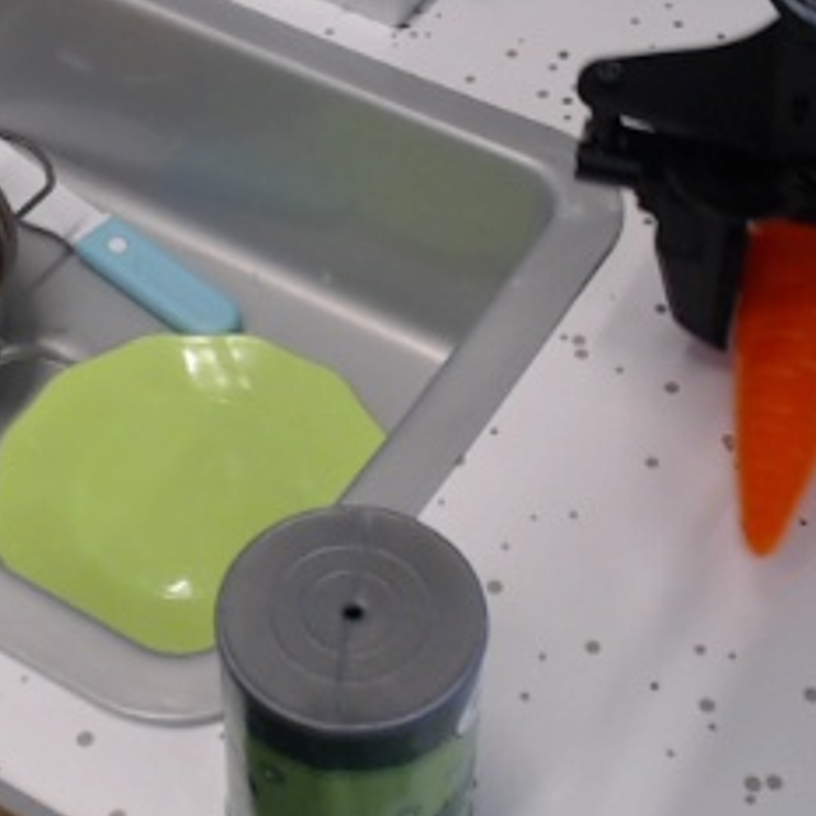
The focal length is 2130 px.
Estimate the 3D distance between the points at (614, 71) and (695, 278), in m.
0.050
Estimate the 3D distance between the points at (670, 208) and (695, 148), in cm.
1.3
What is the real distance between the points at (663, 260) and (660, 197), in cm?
2.0
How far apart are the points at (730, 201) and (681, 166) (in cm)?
1.3
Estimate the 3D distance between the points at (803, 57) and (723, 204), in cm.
4.5
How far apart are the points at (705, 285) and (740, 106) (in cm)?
4.6
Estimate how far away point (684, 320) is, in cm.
45.6
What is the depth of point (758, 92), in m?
0.417
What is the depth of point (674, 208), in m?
0.426
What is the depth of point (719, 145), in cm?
43.2
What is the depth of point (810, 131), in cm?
40.2
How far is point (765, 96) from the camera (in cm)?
41.6
